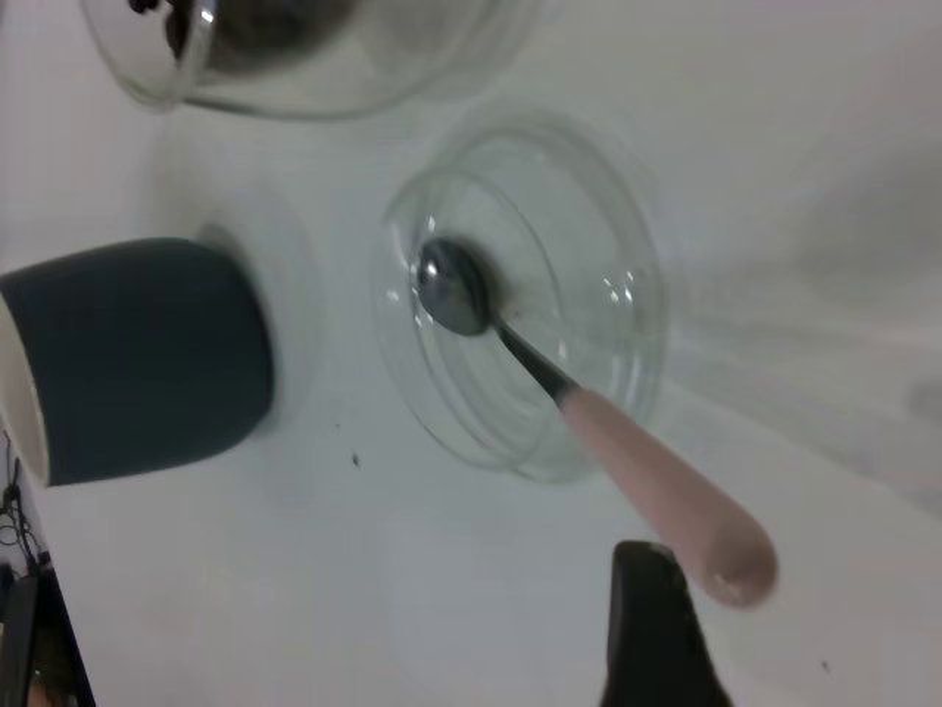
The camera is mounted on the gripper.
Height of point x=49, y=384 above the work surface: 0.086 m
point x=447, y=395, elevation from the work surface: 0.000 m
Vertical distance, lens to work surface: 0.152 m
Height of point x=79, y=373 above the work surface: 0.076 m
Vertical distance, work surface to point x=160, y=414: 0.051 m
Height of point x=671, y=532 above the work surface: 0.048 m
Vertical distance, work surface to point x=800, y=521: 0.000 m
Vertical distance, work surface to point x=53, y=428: 0.088 m
